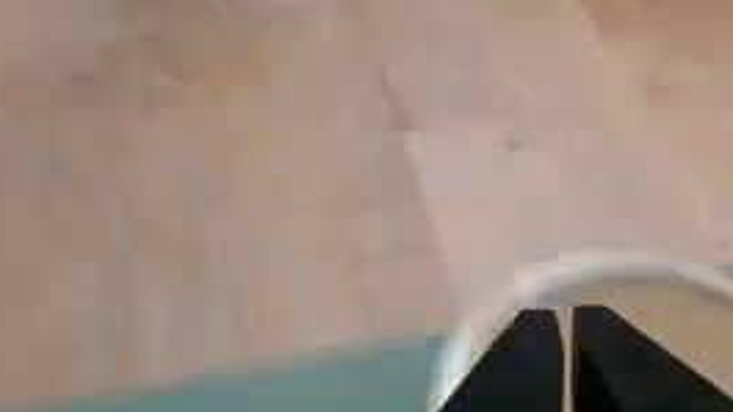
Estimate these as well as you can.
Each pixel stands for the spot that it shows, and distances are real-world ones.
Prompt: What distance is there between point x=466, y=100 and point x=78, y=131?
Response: ~14.0cm

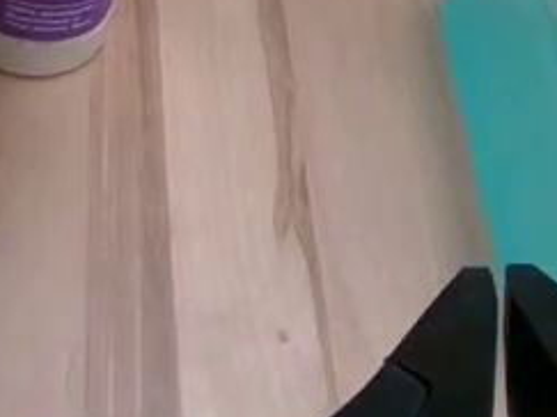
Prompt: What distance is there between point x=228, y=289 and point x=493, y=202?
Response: ~10.8cm

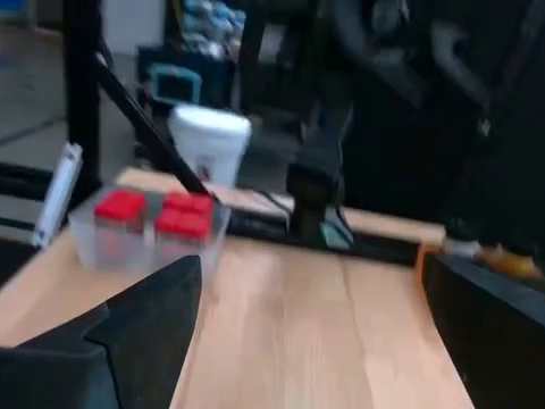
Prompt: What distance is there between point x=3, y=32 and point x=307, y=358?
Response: ~556.6cm

